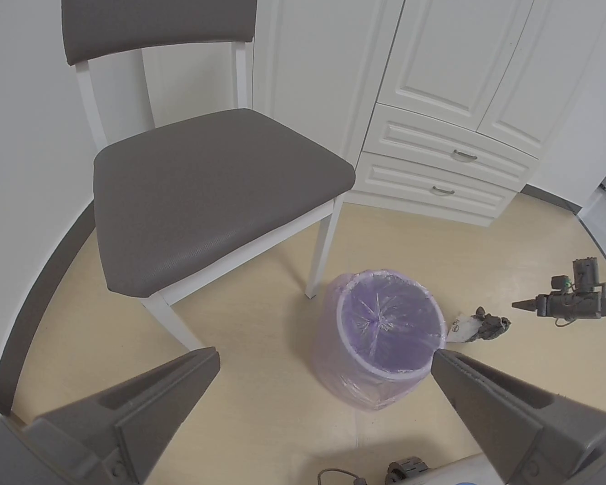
need distance the spot at pixel [318, 126] to the spot at pixel [415, 177]
A: 43.6 cm
B: 80.4 cm
A: 43.6 cm
I want to know how far the spot at pixel [454, 233] is from the camera.
A: 172.9 cm
B: 97.0 cm
B: 97.0 cm
Depth to the spot at pixel [318, 126], please.
A: 45.2 cm
B: 75.5 cm
B: 75.5 cm
Say the depth of the spot at pixel [282, 356].
A: 31.4 cm
B: 58.1 cm
C: 107.3 cm
B: 58.1 cm
For this image, determine the depth of the spot at pixel [374, 239].
A: 88.7 cm
B: 153.3 cm
C: 51.3 cm
A: 88.7 cm
